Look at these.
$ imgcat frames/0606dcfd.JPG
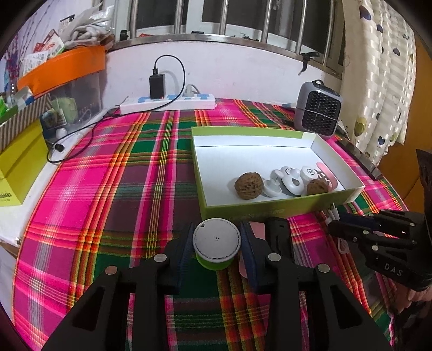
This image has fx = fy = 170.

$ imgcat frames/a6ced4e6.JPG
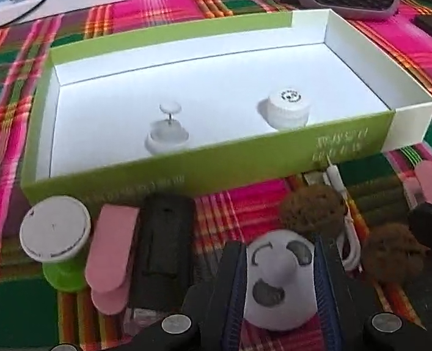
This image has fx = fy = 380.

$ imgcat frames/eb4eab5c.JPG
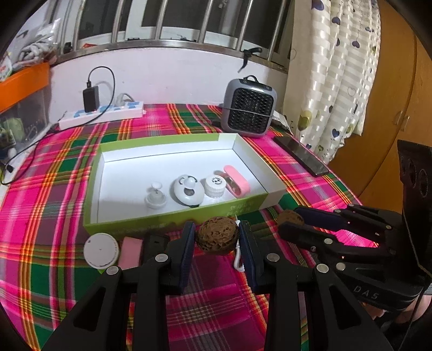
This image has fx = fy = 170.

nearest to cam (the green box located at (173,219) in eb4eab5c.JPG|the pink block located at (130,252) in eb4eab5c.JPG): the pink block
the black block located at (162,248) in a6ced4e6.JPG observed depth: 159mm
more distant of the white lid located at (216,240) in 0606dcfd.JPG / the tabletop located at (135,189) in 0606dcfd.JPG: the tabletop
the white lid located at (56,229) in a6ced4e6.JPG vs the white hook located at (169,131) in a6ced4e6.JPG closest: the white lid
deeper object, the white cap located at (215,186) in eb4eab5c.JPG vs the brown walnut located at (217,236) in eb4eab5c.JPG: the white cap
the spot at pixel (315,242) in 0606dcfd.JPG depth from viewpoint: 150mm
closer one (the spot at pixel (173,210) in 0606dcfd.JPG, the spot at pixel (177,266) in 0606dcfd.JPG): the spot at pixel (177,266) in 0606dcfd.JPG
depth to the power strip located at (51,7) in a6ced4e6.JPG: 409mm
